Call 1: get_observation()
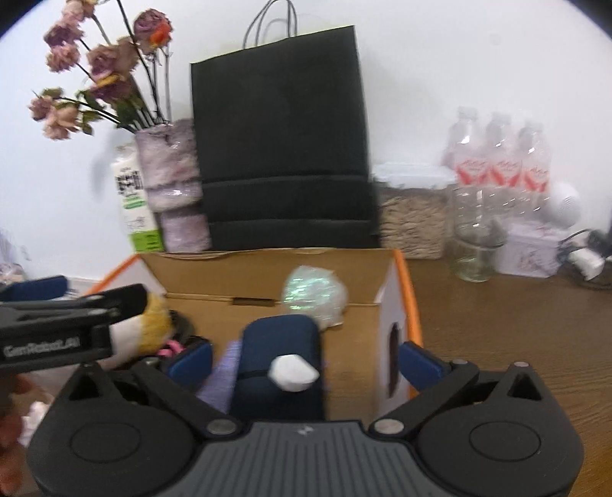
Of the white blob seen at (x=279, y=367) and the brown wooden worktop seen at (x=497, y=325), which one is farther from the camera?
the brown wooden worktop
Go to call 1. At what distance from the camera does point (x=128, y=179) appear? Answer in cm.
about 44.8 centimetres
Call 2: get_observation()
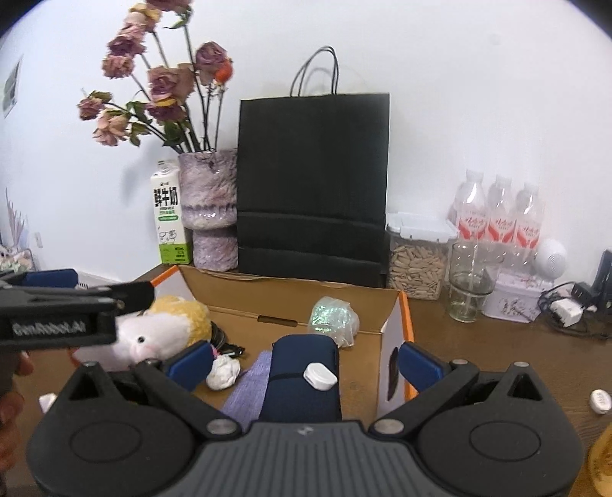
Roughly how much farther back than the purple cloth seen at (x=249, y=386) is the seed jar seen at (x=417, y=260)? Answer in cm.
about 15.2 centimetres
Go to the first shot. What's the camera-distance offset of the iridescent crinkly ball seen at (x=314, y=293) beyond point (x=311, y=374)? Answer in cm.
about 7.0 centimetres
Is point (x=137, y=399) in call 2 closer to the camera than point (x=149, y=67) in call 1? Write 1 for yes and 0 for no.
1
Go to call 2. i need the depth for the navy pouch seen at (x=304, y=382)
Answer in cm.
about 24.5 centimetres
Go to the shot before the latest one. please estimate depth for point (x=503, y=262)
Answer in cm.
about 32.9 centimetres
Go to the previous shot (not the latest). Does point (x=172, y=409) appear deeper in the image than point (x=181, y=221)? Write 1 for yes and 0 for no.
0
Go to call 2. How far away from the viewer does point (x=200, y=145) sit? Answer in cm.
about 45.8 centimetres
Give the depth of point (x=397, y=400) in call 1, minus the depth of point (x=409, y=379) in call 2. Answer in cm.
4.2 centimetres
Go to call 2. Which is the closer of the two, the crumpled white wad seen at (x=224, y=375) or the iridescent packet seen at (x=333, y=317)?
the crumpled white wad
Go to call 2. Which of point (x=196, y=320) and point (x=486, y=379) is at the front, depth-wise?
point (x=486, y=379)
